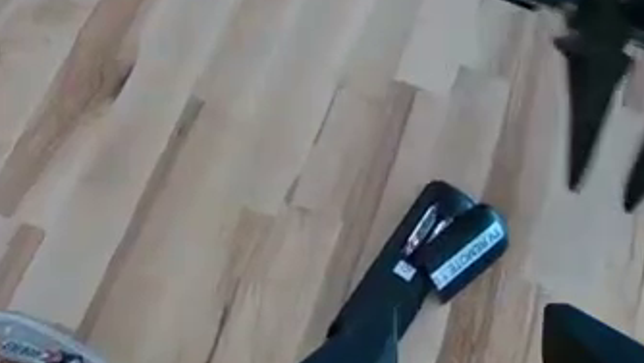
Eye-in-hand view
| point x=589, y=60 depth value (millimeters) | 289 |
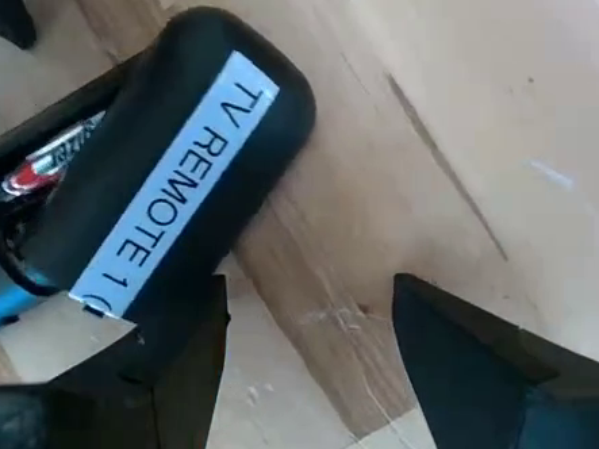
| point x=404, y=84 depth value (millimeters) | 102 |
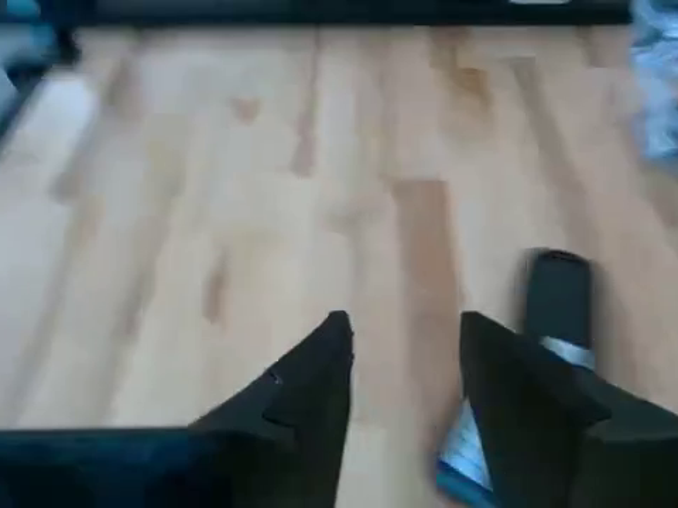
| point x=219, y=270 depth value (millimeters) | 273 |
